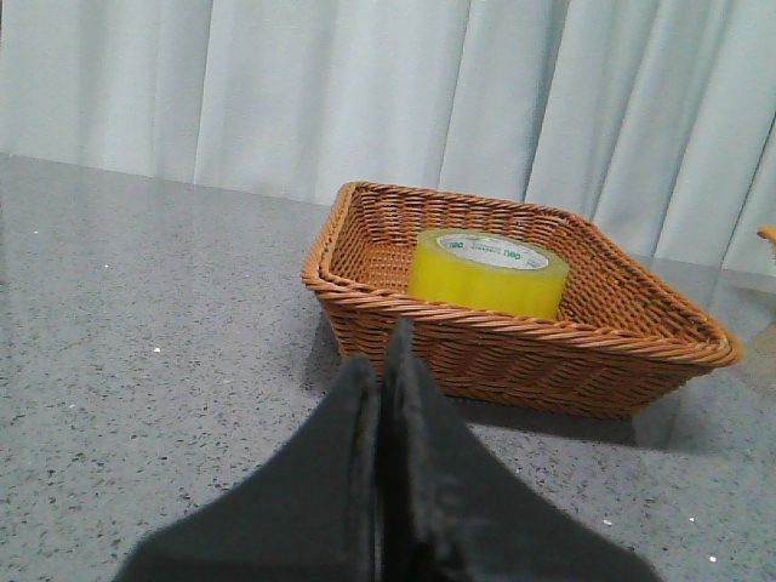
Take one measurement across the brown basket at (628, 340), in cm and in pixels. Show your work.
Real span ~ 23.7 cm
Opposite edges: (303, 268), (738, 340)
Span in the image = sqrt((738 - 303)**2 + (340 - 268)**2) = 441 px
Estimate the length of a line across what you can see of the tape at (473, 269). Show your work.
Real span ~ 10.4 cm
Opposite edges: (413, 259), (564, 284)
Span in the image = sqrt((564 - 413)**2 + (284 - 259)**2) = 153 px
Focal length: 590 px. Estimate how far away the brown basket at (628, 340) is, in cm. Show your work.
Distance from the camera = focal length * real span / span in the image = 590 * 23.7 / 441 = 31.7 cm
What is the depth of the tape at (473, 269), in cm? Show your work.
Distance from the camera = focal length * real span / span in the image = 590 * 10.4 / 153 = 40.1 cm
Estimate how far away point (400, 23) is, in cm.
71.4
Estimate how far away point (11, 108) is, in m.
0.744
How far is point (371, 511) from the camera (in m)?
0.084
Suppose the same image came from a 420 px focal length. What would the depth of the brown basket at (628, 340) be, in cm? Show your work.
Distance from the camera = focal length * real span / span in the image = 420 * 23.7 / 441 = 22.6 cm
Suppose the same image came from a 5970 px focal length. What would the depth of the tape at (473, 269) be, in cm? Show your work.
Distance from the camera = focal length * real span / span in the image = 5970 * 10.4 / 153 = 405.8 cm
